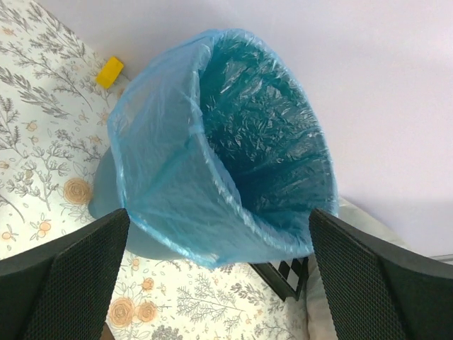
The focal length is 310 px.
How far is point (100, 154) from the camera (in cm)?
47.7
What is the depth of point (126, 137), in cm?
29.4
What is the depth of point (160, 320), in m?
0.461
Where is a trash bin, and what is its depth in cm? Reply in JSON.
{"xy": [215, 171], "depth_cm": 24.1}
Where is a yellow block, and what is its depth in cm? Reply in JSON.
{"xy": [113, 67], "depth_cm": 52.1}
